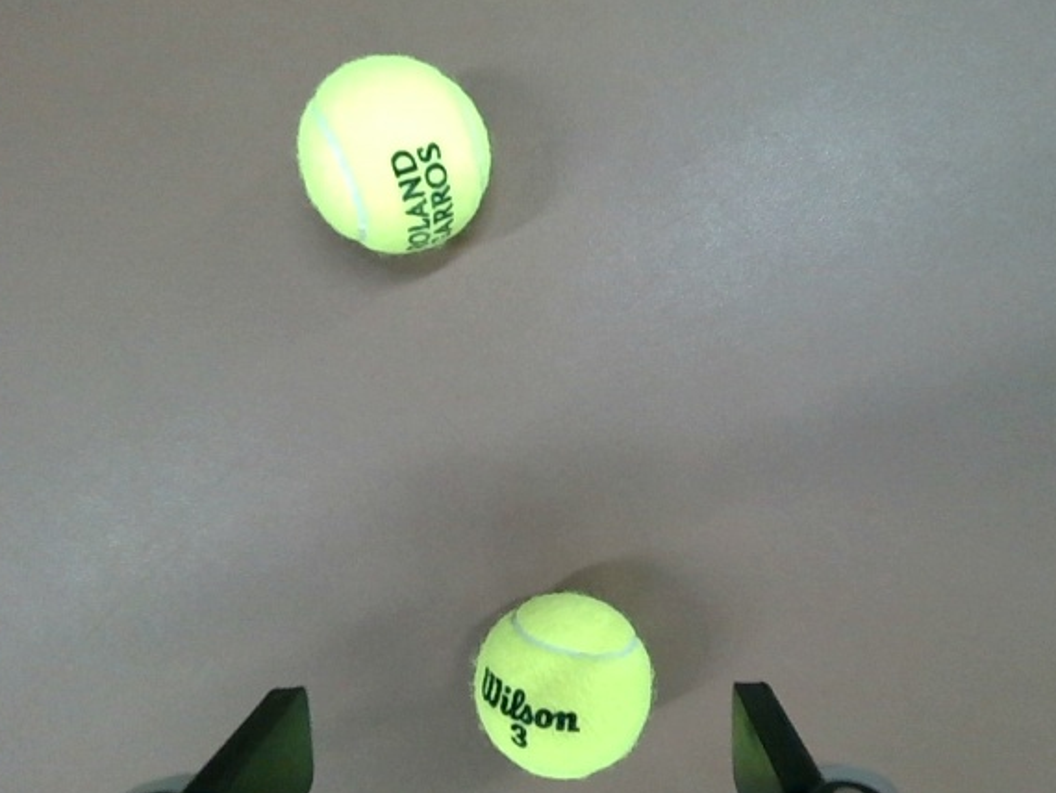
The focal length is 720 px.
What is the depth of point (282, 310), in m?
0.301
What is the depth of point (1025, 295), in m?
0.285
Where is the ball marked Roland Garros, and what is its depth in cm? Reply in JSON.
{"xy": [395, 151], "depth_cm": 23.2}
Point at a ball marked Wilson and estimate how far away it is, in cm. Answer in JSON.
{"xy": [564, 686], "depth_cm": 24.7}
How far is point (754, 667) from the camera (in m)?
0.304
